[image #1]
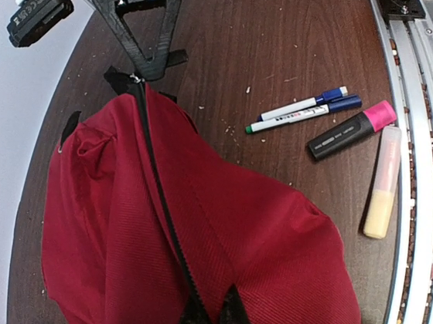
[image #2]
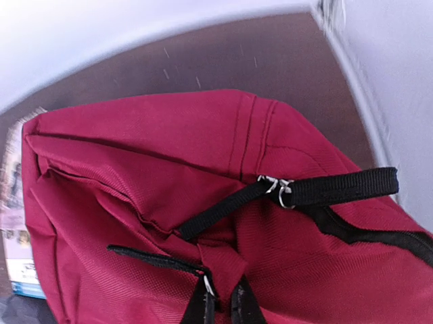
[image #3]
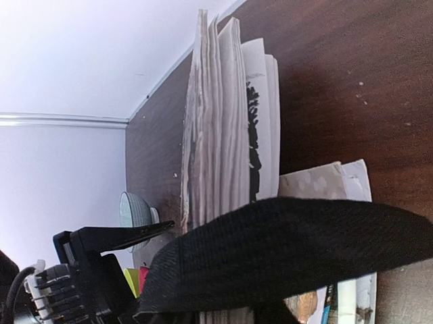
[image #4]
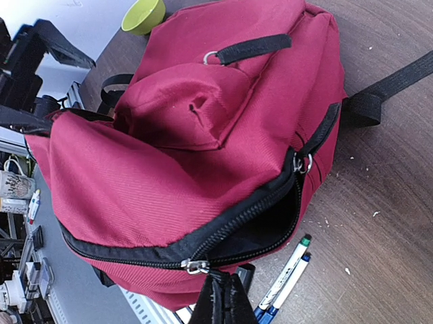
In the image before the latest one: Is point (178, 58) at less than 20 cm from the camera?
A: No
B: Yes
A: No

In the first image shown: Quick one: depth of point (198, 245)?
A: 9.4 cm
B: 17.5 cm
A: 9.4 cm

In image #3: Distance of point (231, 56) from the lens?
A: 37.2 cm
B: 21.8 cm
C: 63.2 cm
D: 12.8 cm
D: 12.8 cm

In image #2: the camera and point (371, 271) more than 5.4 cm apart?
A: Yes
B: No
A: Yes

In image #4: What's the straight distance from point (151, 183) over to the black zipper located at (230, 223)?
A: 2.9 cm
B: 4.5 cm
B: 4.5 cm

